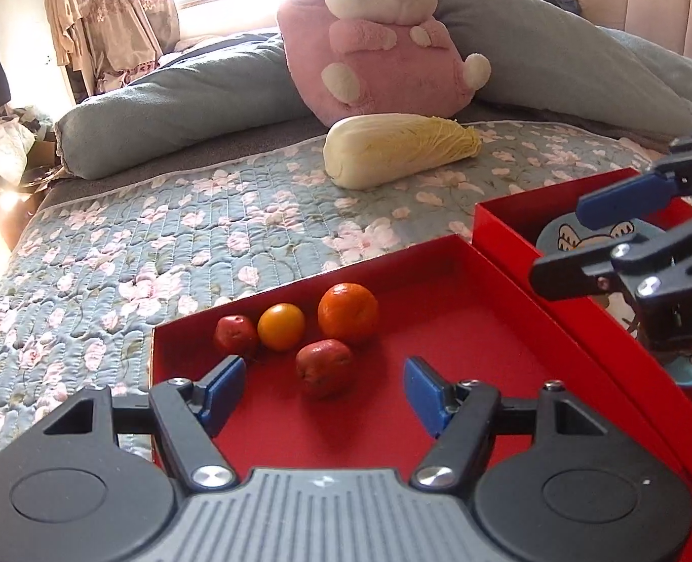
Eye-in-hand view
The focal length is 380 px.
Prompt: Which object has the greater depth, the yellow-orange fruit at pixel column 281, row 326 or the napa cabbage at pixel column 400, row 147?
Response: napa cabbage

Prompt: Which object has the greater depth, the larger red fruit at pixel column 325, row 367 or the floral quilt at pixel column 162, row 240?
Response: floral quilt

Prompt: Which object has the greater depth, the mandarin at pixel column 348, row 306 or the pink plush at pixel column 380, row 38?
Response: pink plush

Prompt: Which object has the greater depth, the spot at pixel column 41, row 303 or the small red fruit at pixel column 235, row 334?
Response: spot at pixel column 41, row 303

Prompt: Which object has the greater depth, the spot at pixel column 473, row 159 or the spot at pixel column 551, row 364?
Response: spot at pixel column 473, row 159

Prompt: Which object has the greater depth, the spot at pixel column 324, row 380 or the spot at pixel column 287, row 125?
Response: spot at pixel column 287, row 125

